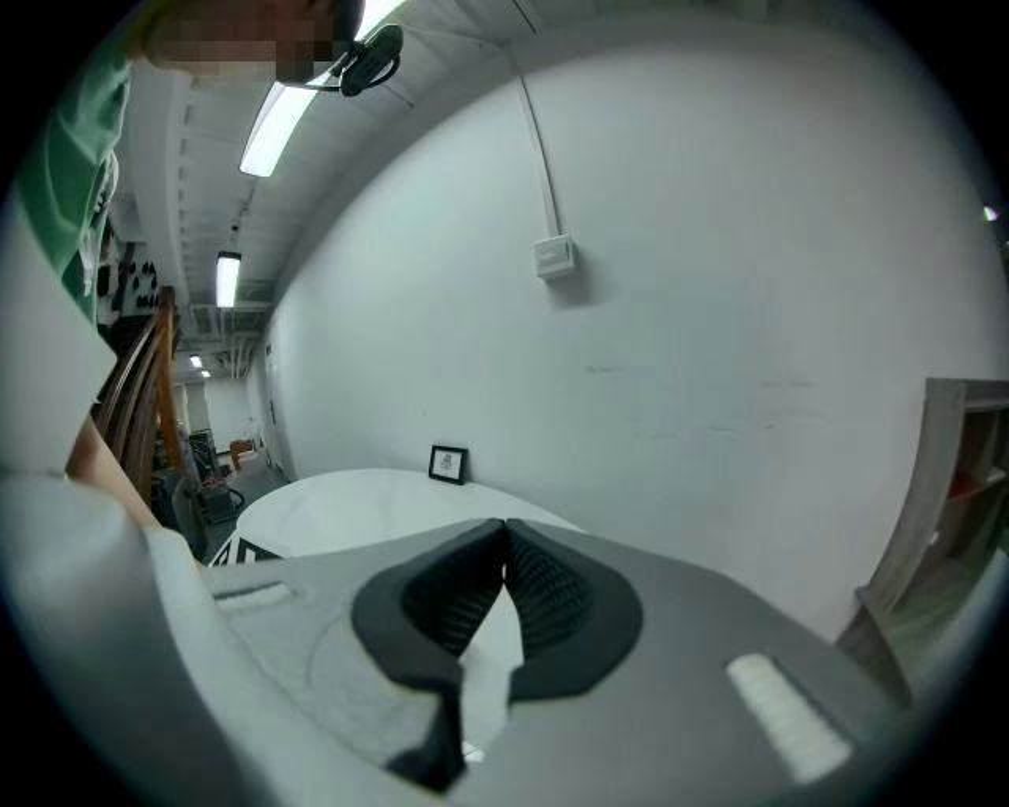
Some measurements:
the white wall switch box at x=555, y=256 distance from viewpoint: 48.4 centimetres
